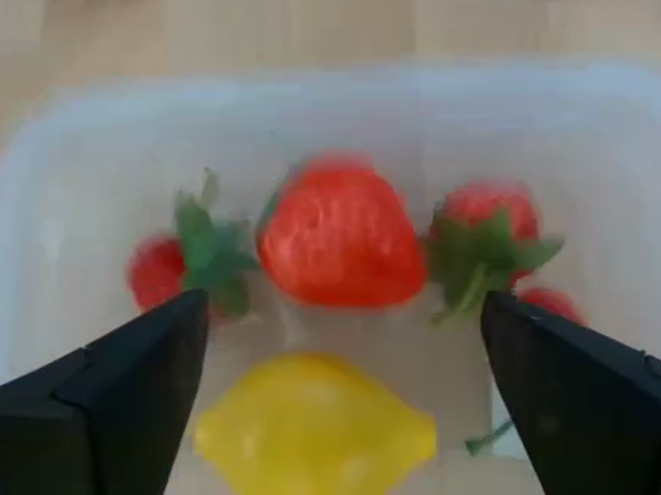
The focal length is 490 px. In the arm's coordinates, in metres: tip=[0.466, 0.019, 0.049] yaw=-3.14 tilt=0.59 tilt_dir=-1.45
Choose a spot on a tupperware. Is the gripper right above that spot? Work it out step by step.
Tupperware: at (344, 83)
Spot straight below the gripper: (348, 323)
Gap right in the picture ≈ 0.001 m
Gap up in the picture ≈ 0.083 m
Picture right, in the arm's axes = (cos(yaw), sin(yaw)) = (cos(-3.14), sin(-3.14)) = (-1.000, -0.002)
Picture up, in the arm's axes = (-sin(yaw), cos(yaw)) = (0.002, -1.000)
Move = gap right × picture right + gap up × picture up = 0.001 × (-1.000, -0.002) + 0.083 × (0.002, -1.000) = (-0.001, -0.083) m
Target = tip + move = (0.466, 0.019) + (-0.001, -0.083) = (0.465, -0.064) m
Length of the move = √((-0.001)² + (-0.083)²) = 0.083 m
Lined up (within 0.02 m)? 0.083 ≥ 0.02, so no
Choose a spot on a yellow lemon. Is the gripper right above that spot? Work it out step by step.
Yellow lemon: at (316, 428)
Spot straight below the gripper: (348, 323)
Gap right in the picture ≈ -0.009 m
Gap up in the picture ≈ -0.027 m
Picture right, in the arm's axes = (cos(yaw), sin(yaw)) = (cos(-3.14), sin(-3.14)) = (-1.000, -0.002)
Picture up, in the arm's axes = (-sin(yaw), cos(yaw)) = (0.002, -1.000)
Move = gap right × picture right + gap up × picture up = -0.009 × (-1.000, -0.002) + (-0.027) × (0.002, -1.000) = (0.009, 0.027) m
Target = tip + move = (0.466, 0.019) + (0.009, 0.027) = (0.475, 0.046) m
Length of the move = √(0.009² + 0.027²) = 0.028 m
Lined up (within 0.02 m)? 0.028 ≥ 0.02, so no
